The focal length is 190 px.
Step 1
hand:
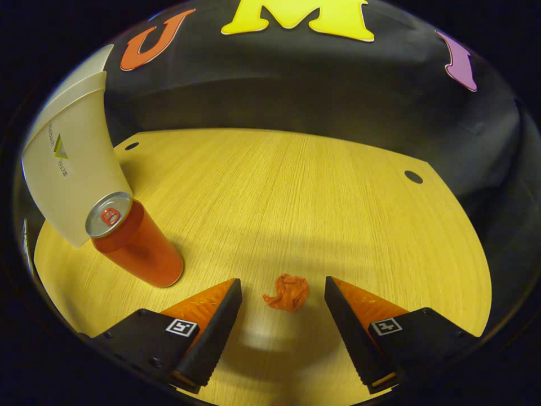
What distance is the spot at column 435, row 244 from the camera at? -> 19.9 centimetres, roughly.
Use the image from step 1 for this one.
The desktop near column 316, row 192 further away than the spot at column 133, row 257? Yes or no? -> yes
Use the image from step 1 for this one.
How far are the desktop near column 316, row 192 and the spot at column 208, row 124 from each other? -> Best guess: 41.9 centimetres.
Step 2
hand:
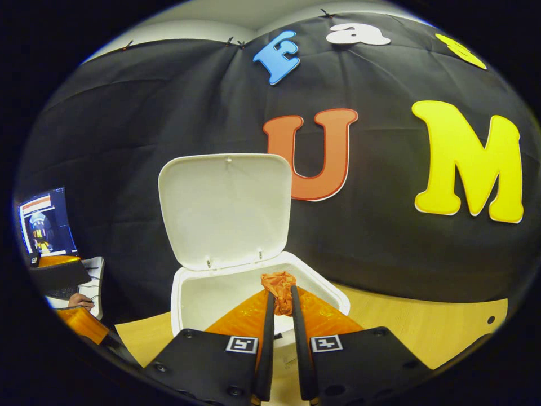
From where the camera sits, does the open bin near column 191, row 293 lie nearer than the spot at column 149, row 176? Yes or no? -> yes
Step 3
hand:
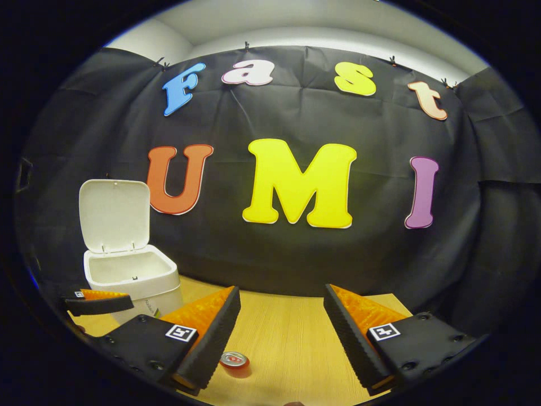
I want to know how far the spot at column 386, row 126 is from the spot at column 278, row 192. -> It comes to 53.2 centimetres.
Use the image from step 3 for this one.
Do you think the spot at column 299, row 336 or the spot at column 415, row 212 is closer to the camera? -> Closer: the spot at column 299, row 336
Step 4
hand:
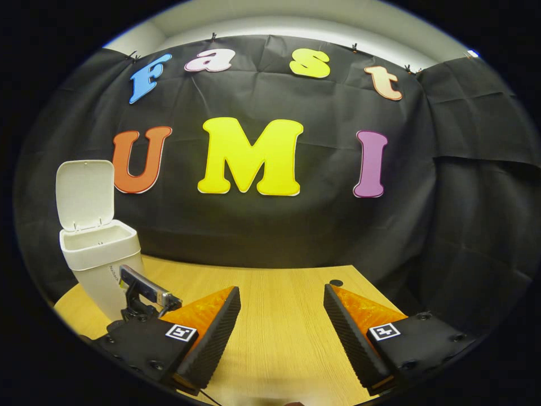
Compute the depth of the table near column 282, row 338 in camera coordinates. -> 32.9 centimetres, roughly.
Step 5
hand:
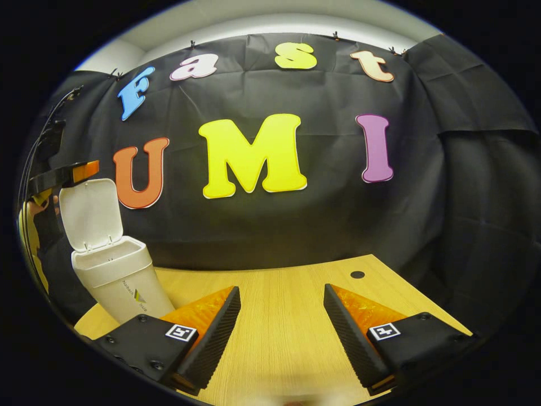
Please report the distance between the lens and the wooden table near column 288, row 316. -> Roughly 40.5 centimetres.
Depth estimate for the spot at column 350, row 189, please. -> Around 63.0 centimetres.
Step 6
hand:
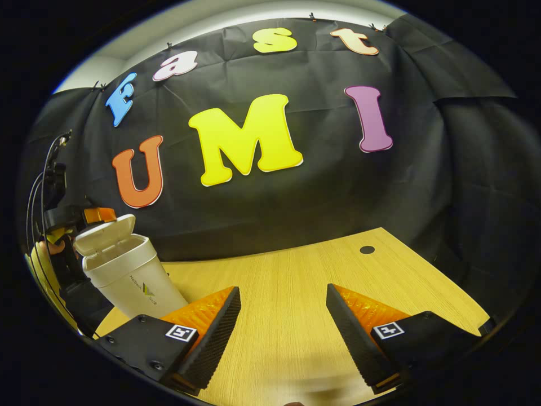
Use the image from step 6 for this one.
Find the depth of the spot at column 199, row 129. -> I'd say 58.4 centimetres.
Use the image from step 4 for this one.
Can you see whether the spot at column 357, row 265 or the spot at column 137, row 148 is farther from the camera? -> The spot at column 357, row 265 is further away.
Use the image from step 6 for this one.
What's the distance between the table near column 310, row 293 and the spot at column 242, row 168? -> 49.7 centimetres
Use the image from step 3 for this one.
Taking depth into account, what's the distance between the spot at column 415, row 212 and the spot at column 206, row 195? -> About 79.4 centimetres apart.
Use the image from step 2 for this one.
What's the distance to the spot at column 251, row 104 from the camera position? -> Roughly 67.8 centimetres.
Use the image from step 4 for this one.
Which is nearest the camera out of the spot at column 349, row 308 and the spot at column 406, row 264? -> The spot at column 349, row 308, by the look of it.
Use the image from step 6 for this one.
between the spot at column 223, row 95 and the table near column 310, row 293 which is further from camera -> The spot at column 223, row 95 sits farther back.
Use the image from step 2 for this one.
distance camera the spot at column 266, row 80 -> Maybe 61.3 centimetres.
